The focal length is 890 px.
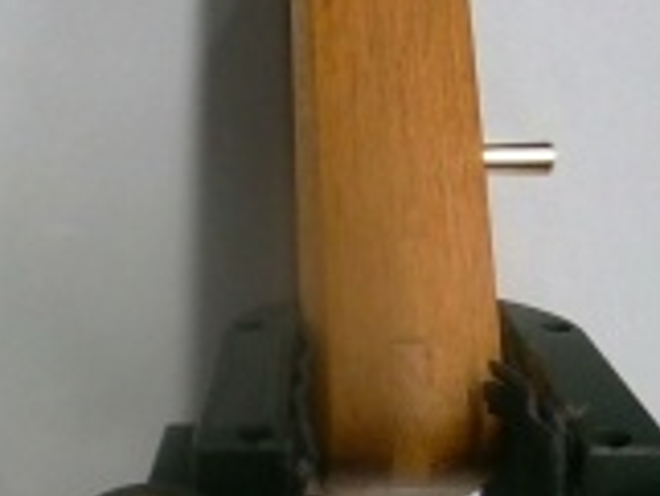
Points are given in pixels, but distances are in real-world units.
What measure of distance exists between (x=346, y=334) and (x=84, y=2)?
0.144 m

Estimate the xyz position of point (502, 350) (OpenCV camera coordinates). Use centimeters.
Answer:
(2.0, 1.2, 10.4)

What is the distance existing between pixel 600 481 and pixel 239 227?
0.492 feet

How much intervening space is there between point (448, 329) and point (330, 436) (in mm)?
18

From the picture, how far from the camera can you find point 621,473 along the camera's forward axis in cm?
7.4

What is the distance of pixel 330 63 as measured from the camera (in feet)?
0.374

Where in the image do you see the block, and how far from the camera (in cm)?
(387, 198), 10.6 cm

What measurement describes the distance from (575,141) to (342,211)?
22.4cm

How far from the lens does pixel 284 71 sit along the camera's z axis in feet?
0.781

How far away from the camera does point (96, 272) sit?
0.190m

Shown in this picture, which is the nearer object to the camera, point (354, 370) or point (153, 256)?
point (354, 370)

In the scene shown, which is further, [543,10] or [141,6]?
[543,10]

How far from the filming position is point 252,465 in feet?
0.243

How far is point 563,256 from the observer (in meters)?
0.287

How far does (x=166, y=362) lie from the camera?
19.3cm

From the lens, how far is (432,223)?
4.19 inches

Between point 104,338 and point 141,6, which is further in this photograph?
point 141,6

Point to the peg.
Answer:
(518, 157)

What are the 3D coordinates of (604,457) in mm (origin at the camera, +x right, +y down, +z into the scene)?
(23, 18, 74)
